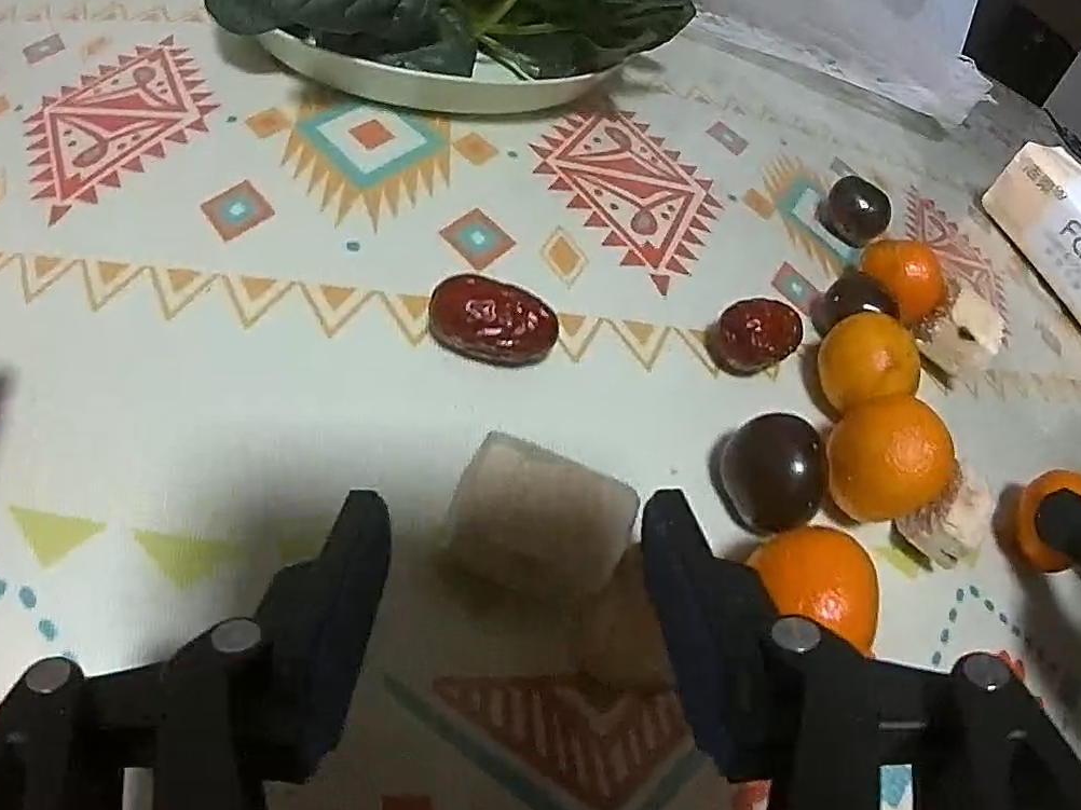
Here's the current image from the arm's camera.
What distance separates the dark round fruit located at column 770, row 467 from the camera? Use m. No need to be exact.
0.14 meters
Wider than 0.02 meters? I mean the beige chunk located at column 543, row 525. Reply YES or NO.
YES
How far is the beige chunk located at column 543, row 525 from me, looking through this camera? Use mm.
109 millimeters
